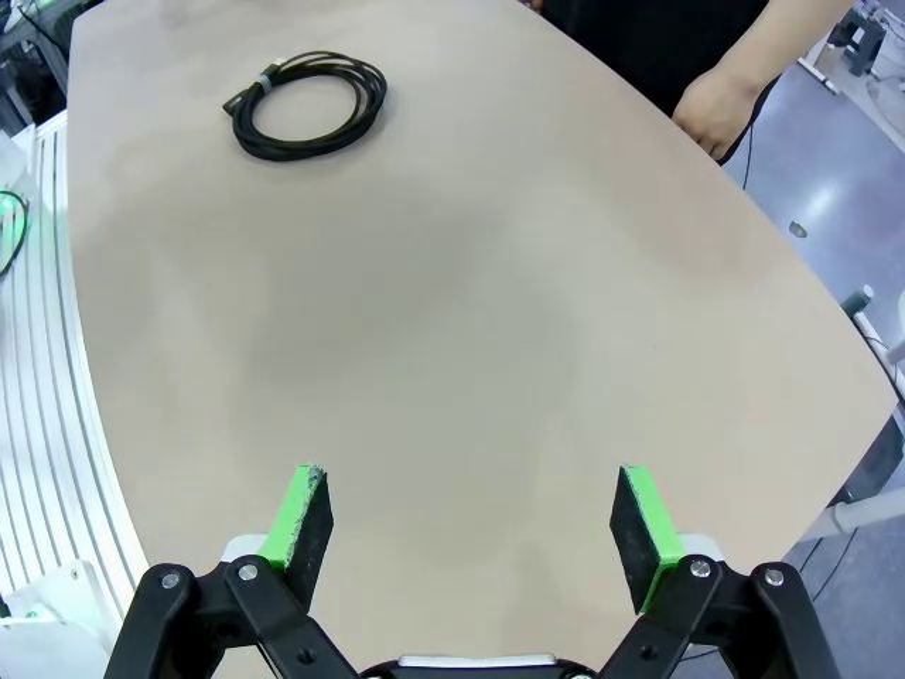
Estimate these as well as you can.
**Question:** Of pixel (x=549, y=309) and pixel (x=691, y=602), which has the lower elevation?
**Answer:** Pixel (x=549, y=309)

